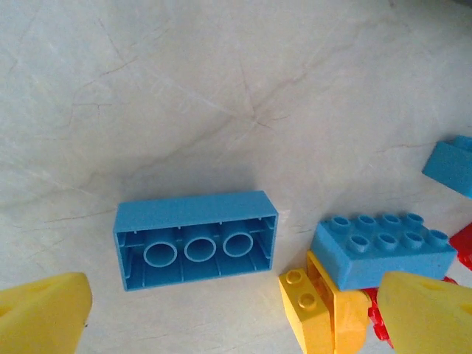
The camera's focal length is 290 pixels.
Which side of the red lego at pixel (461,241), right or left from the camera's view, can a gripper come in from sideways with no risk of bumping the yellow lego at pixel (307,313)?
[A] right
[B] left
A

If the two objects were actually the same size, which would look bigger in the image, the red lego at pixel (461,241) or the blue lego at pixel (189,239)?
[A] the blue lego
[B] the red lego
A

To crop the yellow lego at pixel (307,313) out of this picture while leaving the blue lego at pixel (189,239) in, which edge, right or left, should the crop come from?
[A] right
[B] left
A

Would a person facing the camera see the blue lego at pixel (189,239) to the left of the red lego at pixel (461,241)?
[A] no
[B] yes
A

